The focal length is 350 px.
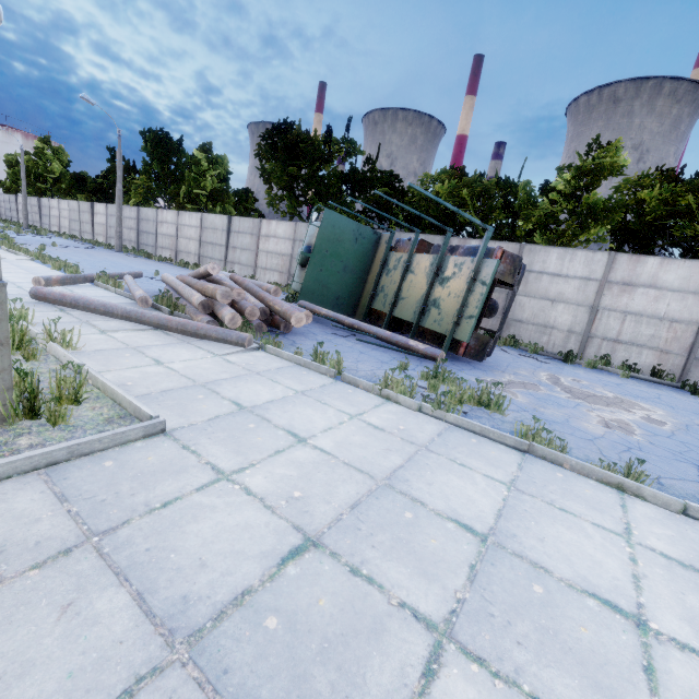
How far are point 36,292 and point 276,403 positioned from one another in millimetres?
7136

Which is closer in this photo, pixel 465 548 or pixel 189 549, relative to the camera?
pixel 189 549

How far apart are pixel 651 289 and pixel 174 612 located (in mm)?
14314

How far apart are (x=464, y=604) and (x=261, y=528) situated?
4.74ft

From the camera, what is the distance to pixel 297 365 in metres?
6.51

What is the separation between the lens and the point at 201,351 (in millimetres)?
6402

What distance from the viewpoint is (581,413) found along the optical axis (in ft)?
21.3

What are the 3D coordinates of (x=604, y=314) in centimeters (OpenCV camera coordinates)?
(860, -120, 1179)

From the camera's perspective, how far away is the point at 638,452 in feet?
16.7

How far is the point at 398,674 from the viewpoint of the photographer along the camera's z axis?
176 cm

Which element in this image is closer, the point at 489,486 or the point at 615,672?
the point at 615,672

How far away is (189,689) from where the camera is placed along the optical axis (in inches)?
61.7

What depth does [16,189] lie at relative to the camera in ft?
167

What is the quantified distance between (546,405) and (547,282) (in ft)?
25.4

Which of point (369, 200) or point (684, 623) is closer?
point (684, 623)

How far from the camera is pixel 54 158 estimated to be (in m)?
42.8

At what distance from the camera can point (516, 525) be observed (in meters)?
3.04

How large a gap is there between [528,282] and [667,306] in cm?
405

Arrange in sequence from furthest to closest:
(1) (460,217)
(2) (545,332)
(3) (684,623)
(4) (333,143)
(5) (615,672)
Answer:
(4) (333,143) > (1) (460,217) > (2) (545,332) > (3) (684,623) > (5) (615,672)

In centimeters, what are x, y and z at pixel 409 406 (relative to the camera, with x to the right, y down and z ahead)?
(90, 87, 529)

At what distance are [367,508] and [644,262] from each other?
12941 mm

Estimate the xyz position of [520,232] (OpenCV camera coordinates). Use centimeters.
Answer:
(741, -509, 1516)

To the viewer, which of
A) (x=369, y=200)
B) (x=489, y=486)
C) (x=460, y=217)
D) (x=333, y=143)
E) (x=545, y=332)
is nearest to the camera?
(x=489, y=486)
